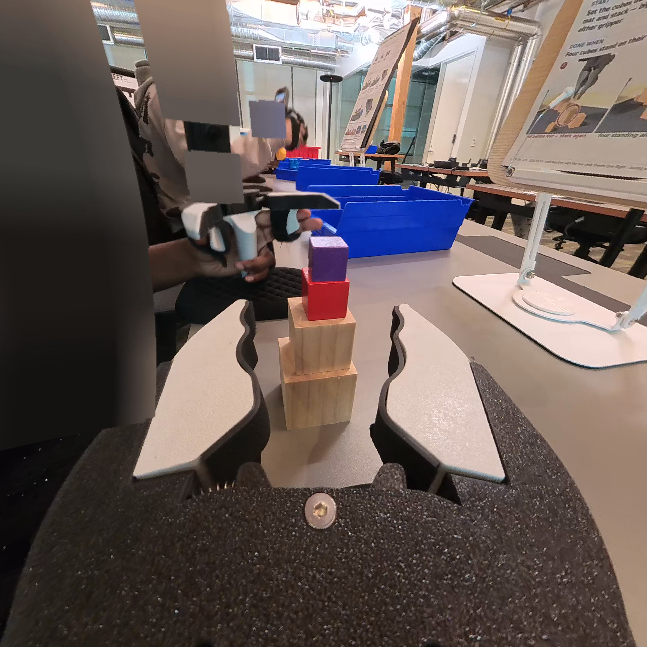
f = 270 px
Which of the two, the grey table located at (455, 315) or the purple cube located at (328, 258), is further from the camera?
The grey table
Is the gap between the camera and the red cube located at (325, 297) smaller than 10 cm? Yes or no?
No
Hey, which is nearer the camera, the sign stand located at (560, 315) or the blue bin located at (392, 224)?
The sign stand
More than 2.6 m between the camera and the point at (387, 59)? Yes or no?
No
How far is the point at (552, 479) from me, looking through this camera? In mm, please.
58 mm
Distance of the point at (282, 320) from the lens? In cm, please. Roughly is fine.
33 cm
